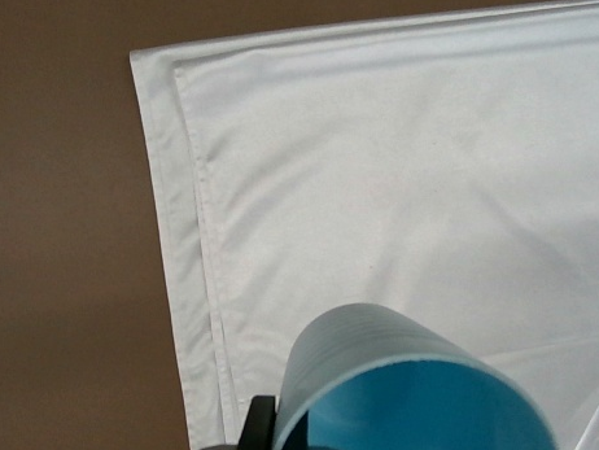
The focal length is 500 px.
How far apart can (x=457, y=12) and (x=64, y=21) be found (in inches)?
15.25

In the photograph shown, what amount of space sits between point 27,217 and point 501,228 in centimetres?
48.8

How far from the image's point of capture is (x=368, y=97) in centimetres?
50.8

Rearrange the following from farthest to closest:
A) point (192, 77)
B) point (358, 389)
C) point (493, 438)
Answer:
point (192, 77), point (358, 389), point (493, 438)

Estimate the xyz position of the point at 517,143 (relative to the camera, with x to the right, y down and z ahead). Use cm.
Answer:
(22.4, -8.3, 51.3)

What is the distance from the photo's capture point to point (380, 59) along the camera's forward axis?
50.5 centimetres

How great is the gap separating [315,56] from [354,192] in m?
0.14

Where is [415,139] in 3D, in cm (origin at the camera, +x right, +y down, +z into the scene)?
(11.8, -8.6, 51.1)

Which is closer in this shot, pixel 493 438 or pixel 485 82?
pixel 493 438

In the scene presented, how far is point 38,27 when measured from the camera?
505mm

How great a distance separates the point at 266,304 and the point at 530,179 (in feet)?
0.99

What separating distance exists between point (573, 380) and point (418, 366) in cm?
42.3

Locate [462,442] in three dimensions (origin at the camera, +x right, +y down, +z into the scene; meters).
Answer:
(0.059, 0.079, 0.177)

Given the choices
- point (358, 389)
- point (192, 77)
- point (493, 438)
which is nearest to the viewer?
point (493, 438)

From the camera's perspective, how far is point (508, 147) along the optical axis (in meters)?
0.51

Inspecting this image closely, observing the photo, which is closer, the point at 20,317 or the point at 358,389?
the point at 358,389

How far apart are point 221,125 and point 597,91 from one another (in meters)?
0.38

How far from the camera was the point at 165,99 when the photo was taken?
507mm

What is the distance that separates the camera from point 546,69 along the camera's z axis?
0.51 m

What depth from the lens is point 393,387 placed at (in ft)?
0.69

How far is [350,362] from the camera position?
0.14 meters

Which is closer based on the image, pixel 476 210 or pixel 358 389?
pixel 358 389

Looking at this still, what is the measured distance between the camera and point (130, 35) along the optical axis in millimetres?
506
